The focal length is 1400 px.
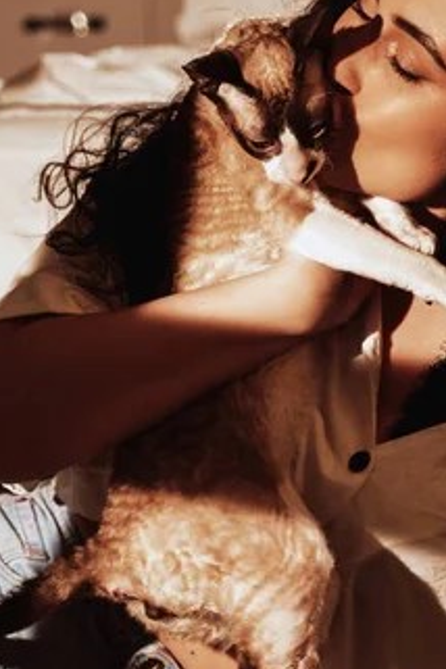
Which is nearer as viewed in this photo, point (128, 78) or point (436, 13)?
point (436, 13)

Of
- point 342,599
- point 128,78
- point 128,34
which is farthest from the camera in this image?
point 128,34

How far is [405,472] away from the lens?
3.42ft

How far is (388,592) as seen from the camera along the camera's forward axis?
1.07 metres

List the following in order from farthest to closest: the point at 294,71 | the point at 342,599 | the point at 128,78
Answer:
the point at 128,78, the point at 342,599, the point at 294,71

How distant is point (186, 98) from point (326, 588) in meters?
0.33

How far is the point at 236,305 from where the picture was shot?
0.88 meters

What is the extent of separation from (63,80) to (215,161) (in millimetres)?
1218

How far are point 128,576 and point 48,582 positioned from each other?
54mm

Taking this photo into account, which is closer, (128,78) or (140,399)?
(140,399)

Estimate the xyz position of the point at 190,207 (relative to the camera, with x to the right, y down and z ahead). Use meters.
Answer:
(-0.02, -0.08, 0.92)

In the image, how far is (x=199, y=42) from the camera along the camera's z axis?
2343 millimetres

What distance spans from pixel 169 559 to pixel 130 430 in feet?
0.29

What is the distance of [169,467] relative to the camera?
36.2 inches

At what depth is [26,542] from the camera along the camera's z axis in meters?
1.12

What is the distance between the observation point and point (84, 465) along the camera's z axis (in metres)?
1.00

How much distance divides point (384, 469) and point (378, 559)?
0.25 feet

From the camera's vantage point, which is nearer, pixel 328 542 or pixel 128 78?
pixel 328 542

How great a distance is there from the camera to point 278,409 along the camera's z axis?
94 centimetres

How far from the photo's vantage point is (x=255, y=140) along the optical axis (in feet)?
2.78

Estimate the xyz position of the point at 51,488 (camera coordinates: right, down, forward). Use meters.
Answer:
(-0.14, 0.13, 1.15)

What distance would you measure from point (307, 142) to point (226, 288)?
109 millimetres

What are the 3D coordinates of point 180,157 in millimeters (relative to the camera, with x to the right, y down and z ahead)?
(-27, -114, 925)
